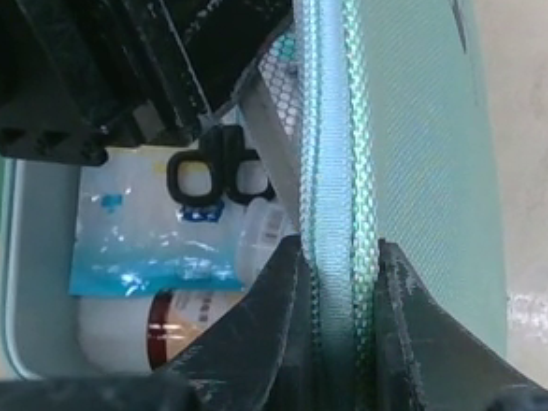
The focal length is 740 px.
Prompt: What's the range from the camera to the spot at pixel 238,230? Tell me briefly.
Response: From the viewpoint of this photo, the spot at pixel 238,230 is 412 millimetres away.

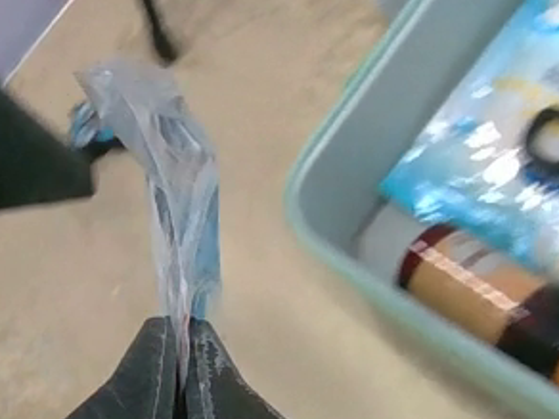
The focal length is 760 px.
Prompt: What's the range from the camera to the spot at pixel 345,391? Tell me briefly.
Response: From the viewpoint of this photo, the spot at pixel 345,391 is 401 millimetres away.

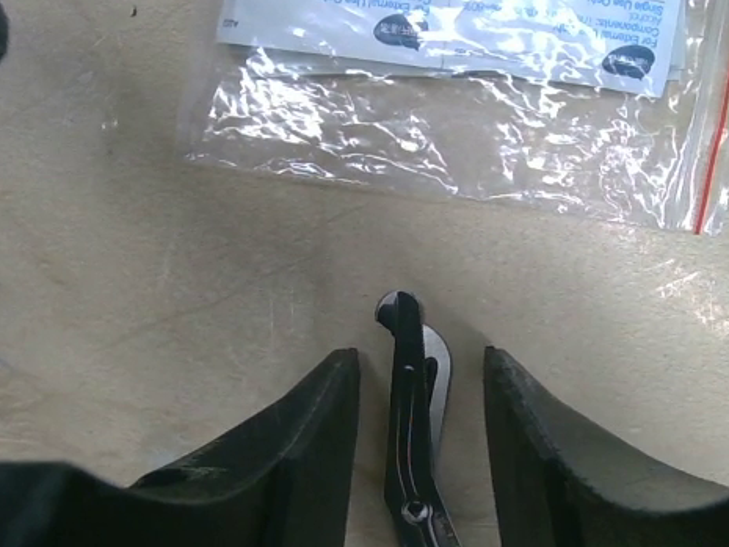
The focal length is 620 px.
Prompt: What's the range from the camera to the spot at pixel 460,246? Tell me briefly.
Response: From the viewpoint of this photo, the spot at pixel 460,246 is 146 millimetres away.

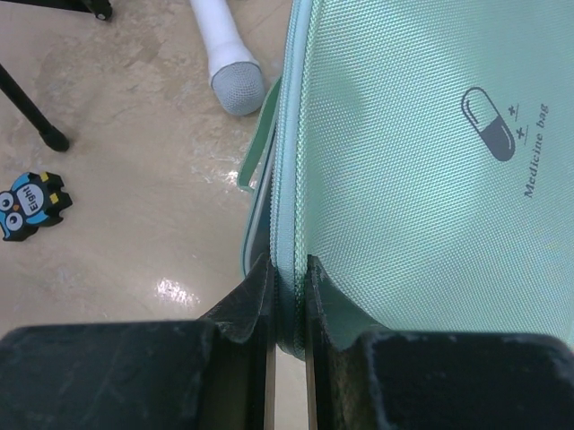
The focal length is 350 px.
Prompt: What's the range from the camera to the spot at pixel 500,100? Tell me briefly.
Response: From the viewpoint of this photo, the spot at pixel 500,100 is 196 millimetres away.

